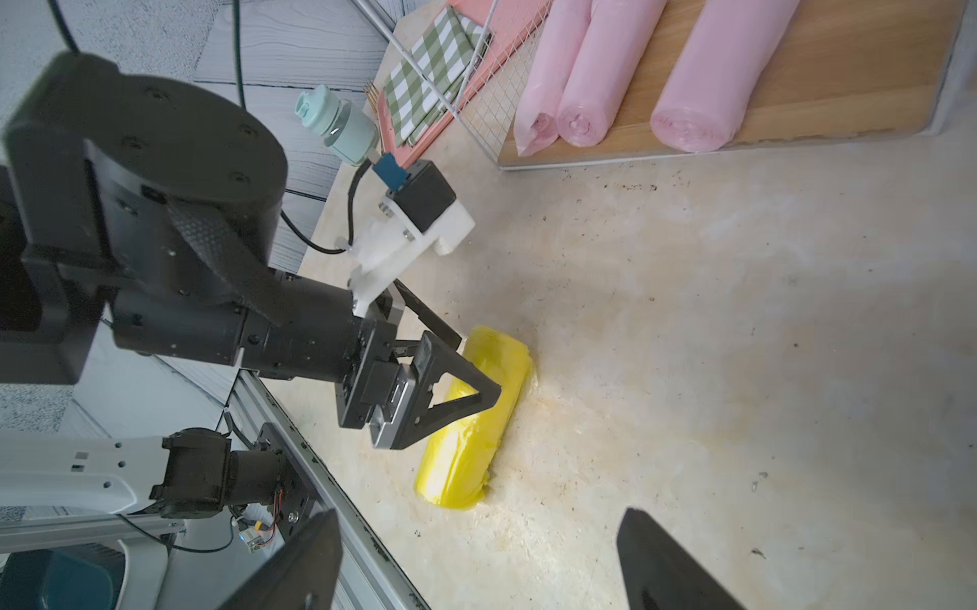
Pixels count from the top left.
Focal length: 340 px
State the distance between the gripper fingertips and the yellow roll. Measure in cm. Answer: 17
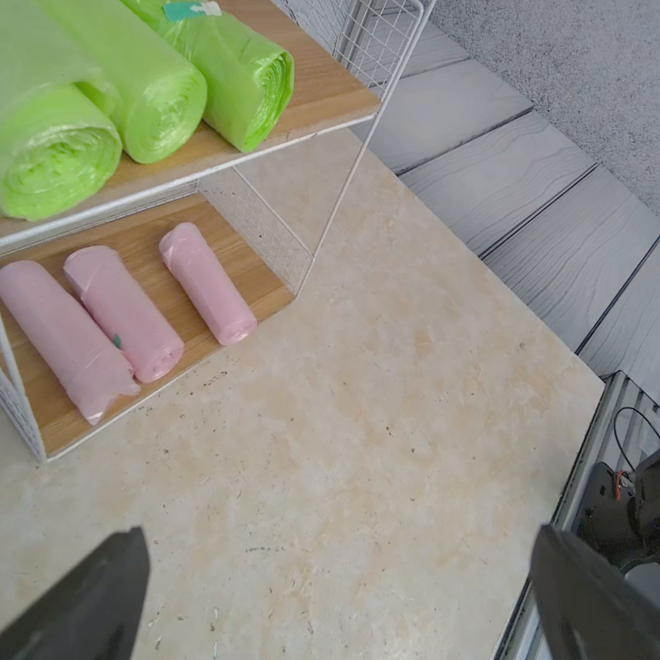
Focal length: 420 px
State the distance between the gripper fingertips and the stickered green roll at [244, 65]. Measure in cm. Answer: 21
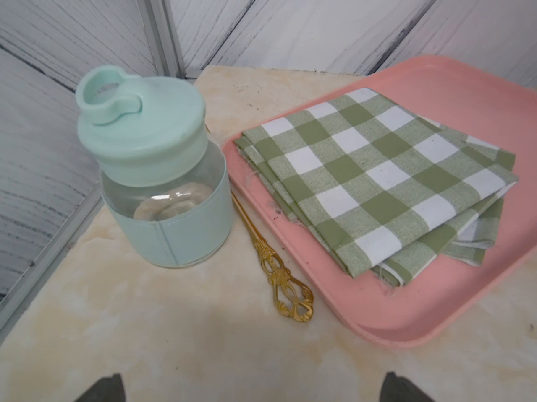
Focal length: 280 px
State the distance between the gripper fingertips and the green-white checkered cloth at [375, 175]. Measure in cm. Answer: 19
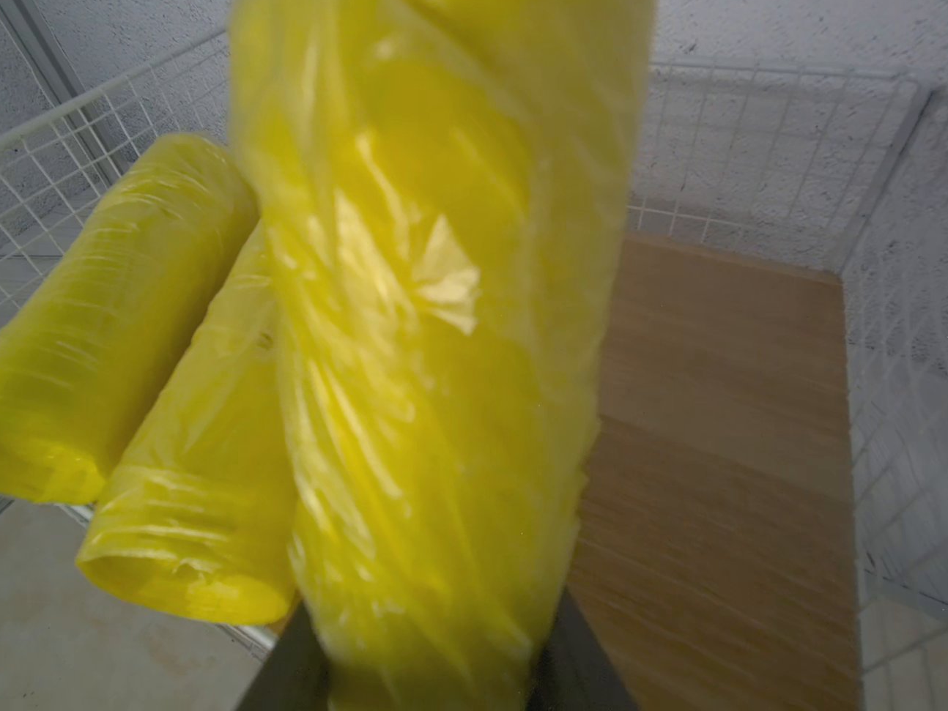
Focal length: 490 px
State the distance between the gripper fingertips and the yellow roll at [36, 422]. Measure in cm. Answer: 12
